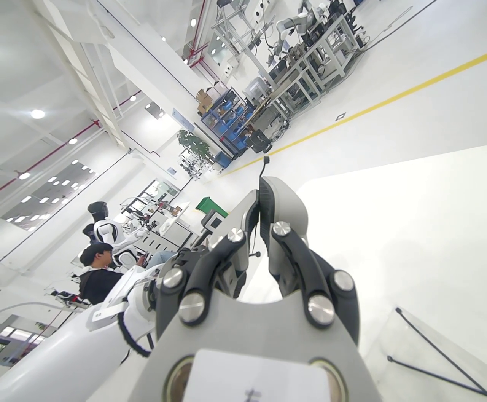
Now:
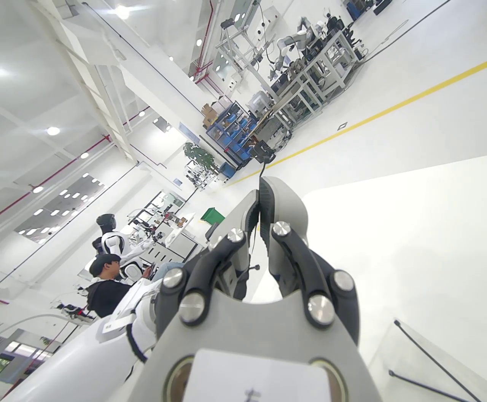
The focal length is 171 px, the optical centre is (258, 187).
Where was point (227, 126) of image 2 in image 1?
[223, 114]
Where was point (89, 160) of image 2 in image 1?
[79, 146]
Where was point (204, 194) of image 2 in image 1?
[199, 183]
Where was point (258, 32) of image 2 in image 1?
[257, 13]
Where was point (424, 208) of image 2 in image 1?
[426, 197]
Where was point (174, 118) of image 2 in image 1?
[168, 104]
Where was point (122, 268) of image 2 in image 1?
[116, 256]
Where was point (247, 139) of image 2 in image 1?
[243, 128]
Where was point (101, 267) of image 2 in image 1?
[93, 256]
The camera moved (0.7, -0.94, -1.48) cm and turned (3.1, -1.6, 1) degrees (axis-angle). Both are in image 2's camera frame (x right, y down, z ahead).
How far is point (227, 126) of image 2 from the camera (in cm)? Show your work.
Same point in image 1: (223, 114)
Lens distortion: small
Corrected for the turn = (223, 114) rotated by (-3.1, 1.6, -1) degrees = (227, 126)
Parallax in x = 227 - 227 = 0 px, too small to triangulate
Depth: about 437.4 cm
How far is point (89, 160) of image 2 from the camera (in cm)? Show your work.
Same point in image 1: (79, 146)
Lens distortion: small
Corrected for the turn = (79, 146) rotated by (-3.1, 1.6, -1) degrees = (90, 160)
Parallax in x = 90 - 89 = 1 px, too small to triangulate
Depth: about 569.5 cm
